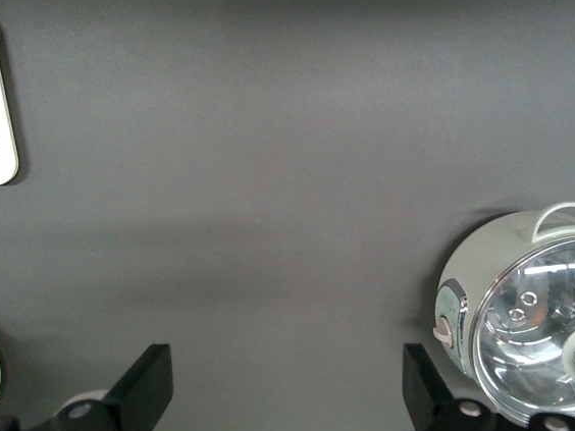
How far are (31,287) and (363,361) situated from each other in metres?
0.504

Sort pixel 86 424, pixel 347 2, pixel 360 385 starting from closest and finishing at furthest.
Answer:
pixel 86 424
pixel 347 2
pixel 360 385

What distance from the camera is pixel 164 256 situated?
568 mm

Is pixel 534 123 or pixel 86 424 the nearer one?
pixel 86 424

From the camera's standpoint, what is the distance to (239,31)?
49.4 cm

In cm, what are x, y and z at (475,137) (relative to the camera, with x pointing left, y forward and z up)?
(-24.8, 50.9, 10.4)

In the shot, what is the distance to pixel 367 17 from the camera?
0.483 m

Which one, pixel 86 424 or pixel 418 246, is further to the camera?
pixel 418 246

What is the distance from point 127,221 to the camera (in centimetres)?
55.8

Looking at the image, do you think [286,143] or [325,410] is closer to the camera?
[286,143]

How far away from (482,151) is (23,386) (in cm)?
76.8

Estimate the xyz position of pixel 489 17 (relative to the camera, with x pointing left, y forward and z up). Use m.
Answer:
(-0.251, 0.476, 0.245)

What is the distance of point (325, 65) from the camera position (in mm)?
498

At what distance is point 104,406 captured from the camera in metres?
0.117

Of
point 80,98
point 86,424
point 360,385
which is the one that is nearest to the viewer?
point 86,424

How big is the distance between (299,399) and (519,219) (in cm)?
41.5

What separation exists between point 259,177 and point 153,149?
5.73 inches

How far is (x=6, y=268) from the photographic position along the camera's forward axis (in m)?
0.583

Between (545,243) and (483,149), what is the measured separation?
0.158 m

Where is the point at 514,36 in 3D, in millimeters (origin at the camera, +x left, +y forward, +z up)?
(-284, 479, 225)

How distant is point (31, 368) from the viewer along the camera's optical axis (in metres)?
0.620

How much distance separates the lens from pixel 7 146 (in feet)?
1.758

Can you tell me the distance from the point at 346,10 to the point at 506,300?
391 millimetres
